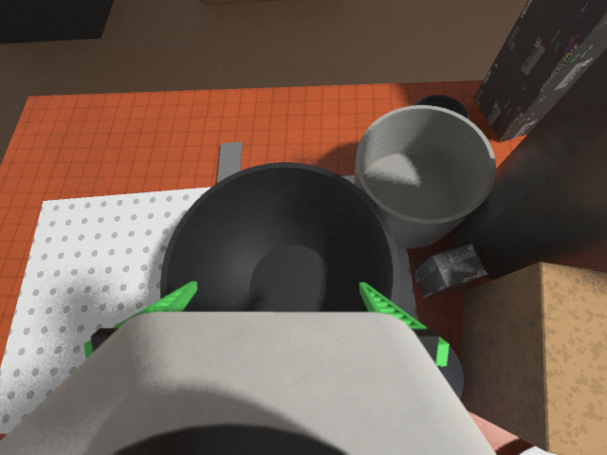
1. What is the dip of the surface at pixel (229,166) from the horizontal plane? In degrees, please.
0
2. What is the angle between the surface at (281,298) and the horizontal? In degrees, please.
0
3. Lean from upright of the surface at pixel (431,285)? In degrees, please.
0
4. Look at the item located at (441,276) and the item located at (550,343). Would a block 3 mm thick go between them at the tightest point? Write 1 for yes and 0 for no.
1
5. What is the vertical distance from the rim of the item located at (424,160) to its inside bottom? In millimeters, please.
66
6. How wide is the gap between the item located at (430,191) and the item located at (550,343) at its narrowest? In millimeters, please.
48
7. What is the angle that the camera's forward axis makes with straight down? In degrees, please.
20
